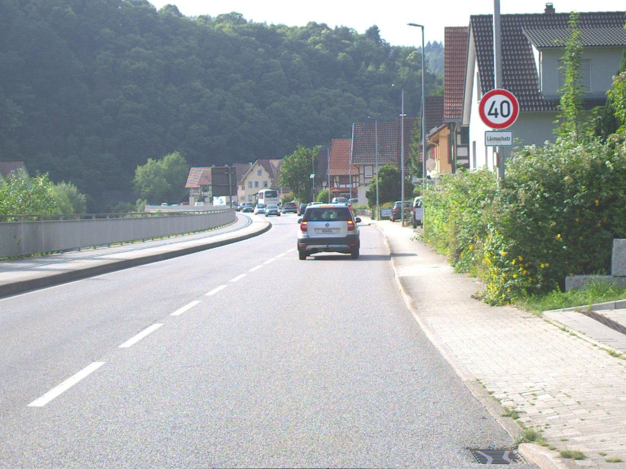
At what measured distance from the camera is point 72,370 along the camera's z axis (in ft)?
41.4

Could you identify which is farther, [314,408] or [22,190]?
[22,190]

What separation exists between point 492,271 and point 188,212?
42769 millimetres

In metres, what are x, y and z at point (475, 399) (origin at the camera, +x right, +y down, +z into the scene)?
(1.32, 1.33, 10.88)

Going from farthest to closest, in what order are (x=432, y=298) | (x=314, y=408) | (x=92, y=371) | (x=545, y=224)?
(x=432, y=298) > (x=545, y=224) > (x=92, y=371) > (x=314, y=408)

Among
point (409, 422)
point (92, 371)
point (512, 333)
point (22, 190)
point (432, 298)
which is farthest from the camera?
point (22, 190)

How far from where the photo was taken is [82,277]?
29.2 m

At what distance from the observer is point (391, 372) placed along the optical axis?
12535mm

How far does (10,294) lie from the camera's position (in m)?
23.2

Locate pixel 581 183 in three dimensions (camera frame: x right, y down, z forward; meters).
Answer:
(3.84, -0.72, 19.17)

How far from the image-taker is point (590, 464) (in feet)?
24.7

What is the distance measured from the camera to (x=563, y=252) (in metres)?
18.9

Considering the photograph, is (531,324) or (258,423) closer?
(258,423)

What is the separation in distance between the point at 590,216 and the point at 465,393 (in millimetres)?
8546

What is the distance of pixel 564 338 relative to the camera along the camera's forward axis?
581 inches

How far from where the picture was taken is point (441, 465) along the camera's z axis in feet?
26.7

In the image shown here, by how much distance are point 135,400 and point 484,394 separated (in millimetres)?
2848

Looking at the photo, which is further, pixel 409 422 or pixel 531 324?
pixel 531 324

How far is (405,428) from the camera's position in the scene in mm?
9426

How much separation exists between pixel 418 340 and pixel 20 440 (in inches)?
291

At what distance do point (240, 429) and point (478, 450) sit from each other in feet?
5.58

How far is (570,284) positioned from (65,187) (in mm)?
21941

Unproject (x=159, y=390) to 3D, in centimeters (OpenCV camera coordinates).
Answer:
(-129, 130, 1124)
